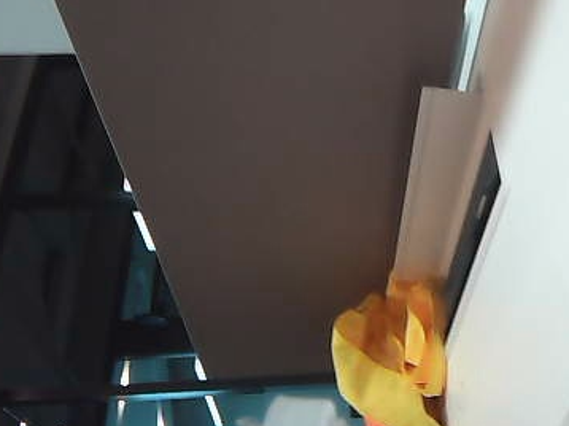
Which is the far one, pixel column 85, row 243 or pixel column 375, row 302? pixel column 85, row 243
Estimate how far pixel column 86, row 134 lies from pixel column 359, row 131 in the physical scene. roughly 15.0 feet
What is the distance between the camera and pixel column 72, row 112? roughly 16.3 feet
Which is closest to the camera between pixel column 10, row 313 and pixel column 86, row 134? pixel column 10, row 313
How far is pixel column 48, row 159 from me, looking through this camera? roughly 14.8 feet
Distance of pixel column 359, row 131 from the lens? roughly 2.3 feet
